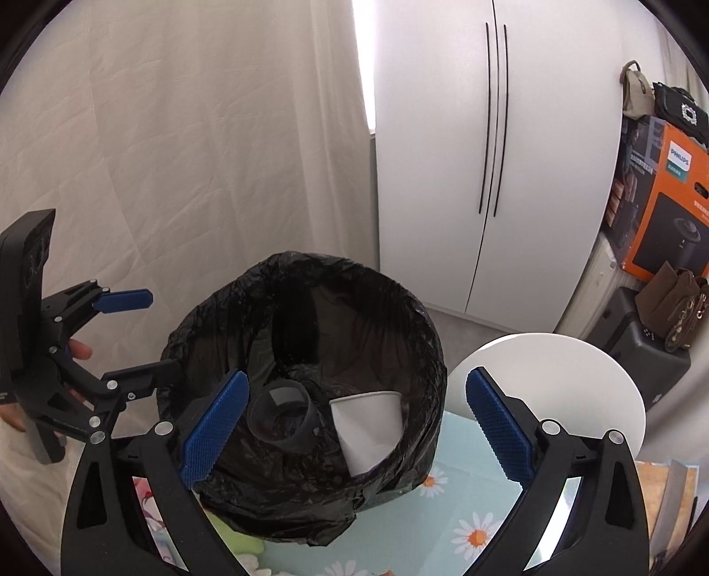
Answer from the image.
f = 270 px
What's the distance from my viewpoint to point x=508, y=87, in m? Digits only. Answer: 0.615
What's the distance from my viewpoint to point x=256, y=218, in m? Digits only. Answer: 0.648
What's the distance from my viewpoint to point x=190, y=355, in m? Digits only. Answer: 0.230
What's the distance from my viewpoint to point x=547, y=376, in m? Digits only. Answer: 0.313
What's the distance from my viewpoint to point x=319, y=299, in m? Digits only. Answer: 0.310
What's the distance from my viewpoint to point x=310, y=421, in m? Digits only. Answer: 0.279
